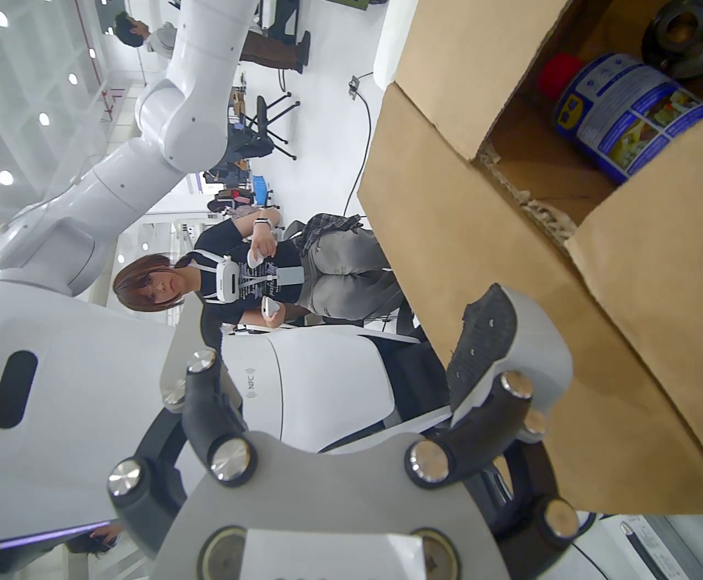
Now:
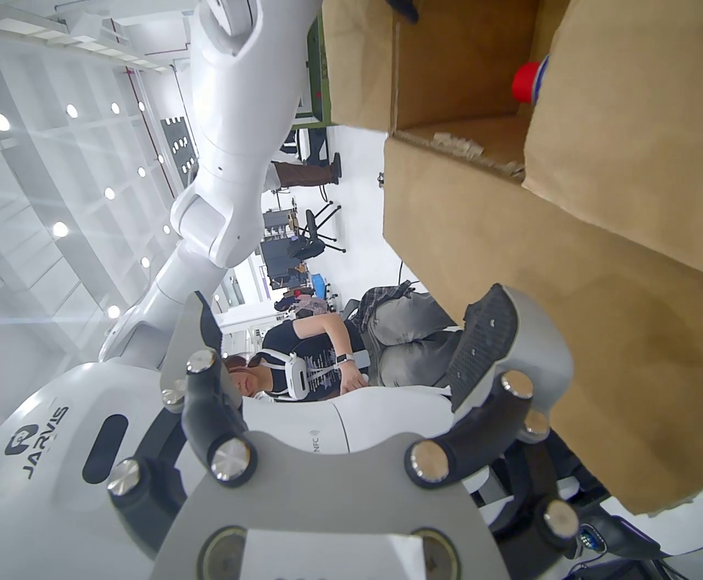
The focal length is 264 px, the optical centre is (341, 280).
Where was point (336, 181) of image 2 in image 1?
[300, 69]
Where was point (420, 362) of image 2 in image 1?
[353, 294]
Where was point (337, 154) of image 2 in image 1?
[307, 34]
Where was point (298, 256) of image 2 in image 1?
[241, 151]
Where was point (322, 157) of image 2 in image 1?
[288, 31]
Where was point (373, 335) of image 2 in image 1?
[313, 262]
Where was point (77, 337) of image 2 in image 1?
out of view
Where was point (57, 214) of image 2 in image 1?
out of view
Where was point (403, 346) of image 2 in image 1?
[339, 277]
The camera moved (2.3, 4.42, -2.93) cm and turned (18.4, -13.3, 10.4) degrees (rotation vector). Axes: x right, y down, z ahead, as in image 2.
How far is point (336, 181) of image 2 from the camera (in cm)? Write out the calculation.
Match in image 1: (300, 69)
Lens distortion: too large to triangulate
Depth by eye ≈ 315.0 cm
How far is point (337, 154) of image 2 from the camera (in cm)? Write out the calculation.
Match in image 1: (307, 34)
Lens distortion: too large to triangulate
Depth by eye ≈ 296.5 cm
